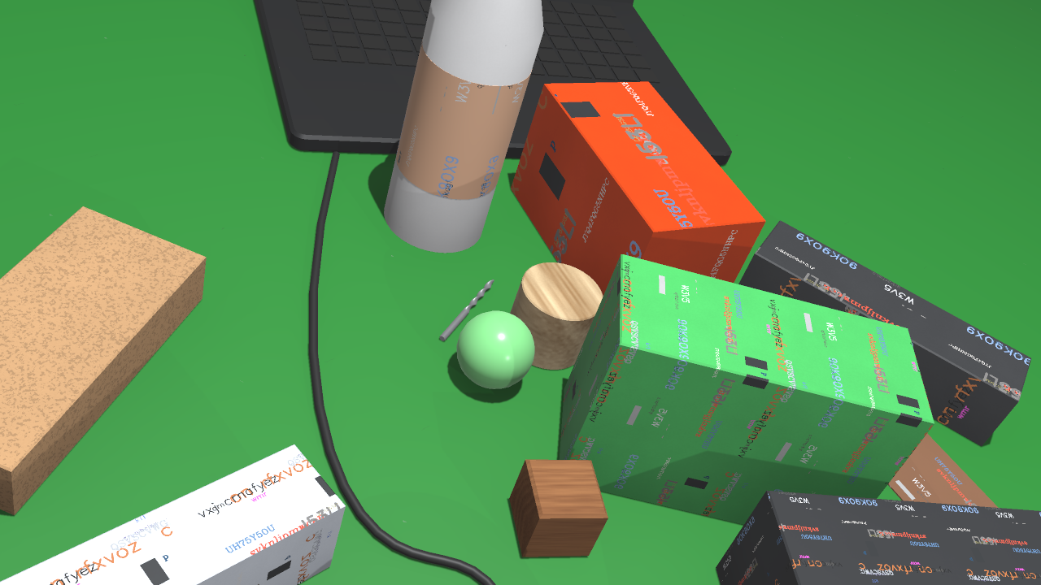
How far is the point at (749, 399) located from the point at (277, 503), in m? No need to be exact. 0.21m.
If I'm looking through this camera, how far away is the block at (557, 508), in m? No need to be exact. 0.48m.
Tell me the distance between the camera and the box at (942, 342). Measure in m. No need to be exact. 0.63m.
Need to know if the point at (277, 503) is further from the camera than the cylinder at (556, 311). (yes/no) No.
depth from camera for the point at (654, 314)
Measure in m. No need to be exact. 0.49m.
